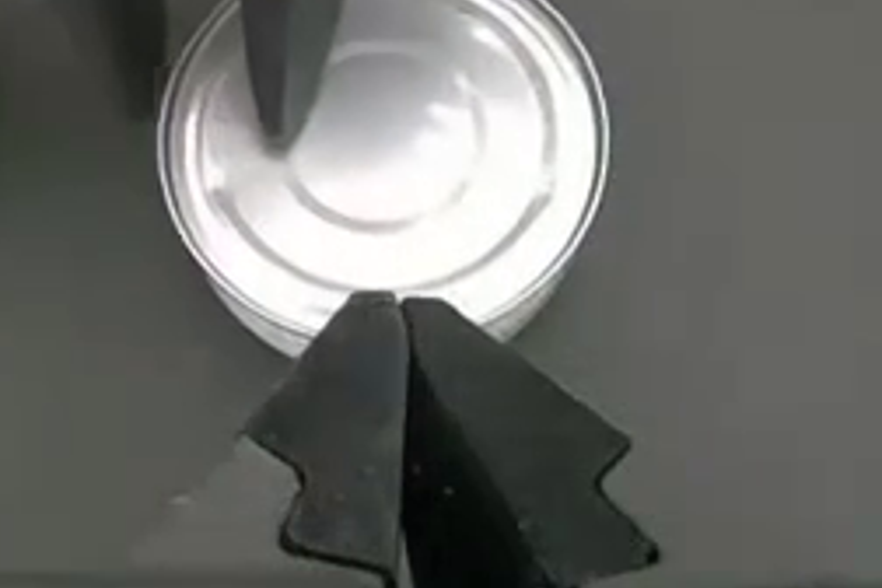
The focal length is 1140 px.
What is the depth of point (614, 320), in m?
0.232
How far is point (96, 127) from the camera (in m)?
0.262
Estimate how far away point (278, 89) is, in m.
0.207
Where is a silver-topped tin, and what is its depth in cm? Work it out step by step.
Location: (428, 190)
Edges: (159, 158), (606, 128)
Span in pixels = √((606 - 159)² + (158 - 128)²) = 448 px
Real span ≈ 8.6 cm
Depth = focal length · real span / span in pixels = 1140 · 8.6 / 448 = 21.9 cm
